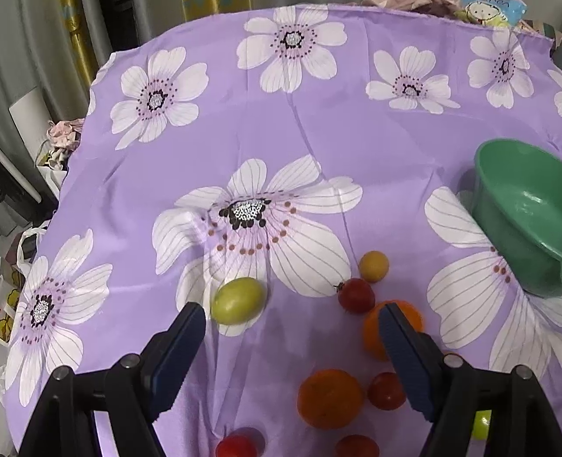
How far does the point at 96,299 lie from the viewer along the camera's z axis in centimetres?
24.7

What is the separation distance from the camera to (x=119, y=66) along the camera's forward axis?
1.590 ft

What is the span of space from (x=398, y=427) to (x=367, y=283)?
119 mm

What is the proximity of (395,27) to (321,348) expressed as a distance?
680mm

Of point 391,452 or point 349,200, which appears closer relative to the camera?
point 391,452

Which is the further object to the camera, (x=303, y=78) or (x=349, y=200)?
(x=303, y=78)

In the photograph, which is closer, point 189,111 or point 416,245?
point 416,245

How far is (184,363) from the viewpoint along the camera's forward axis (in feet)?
0.27

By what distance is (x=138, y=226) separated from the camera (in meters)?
0.32

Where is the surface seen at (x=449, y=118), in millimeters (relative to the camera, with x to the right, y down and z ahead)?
(334, -224, 428)

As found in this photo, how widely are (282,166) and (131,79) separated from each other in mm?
461

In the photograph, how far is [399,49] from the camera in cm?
50.0

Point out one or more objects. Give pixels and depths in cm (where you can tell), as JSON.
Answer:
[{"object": "green fruit", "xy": [238, 300], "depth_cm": 20.4}, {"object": "purple cloth", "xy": [338, 134], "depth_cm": 40.7}, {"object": "green bowl", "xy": [544, 212]}, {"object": "small yellow fruit", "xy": [374, 266], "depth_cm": 22.0}]

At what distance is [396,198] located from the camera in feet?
0.87

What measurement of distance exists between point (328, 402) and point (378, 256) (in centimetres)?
13.2

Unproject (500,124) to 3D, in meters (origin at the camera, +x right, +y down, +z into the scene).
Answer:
(0.496, -0.244, 0.427)

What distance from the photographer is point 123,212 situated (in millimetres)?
338

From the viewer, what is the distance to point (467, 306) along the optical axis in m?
0.18
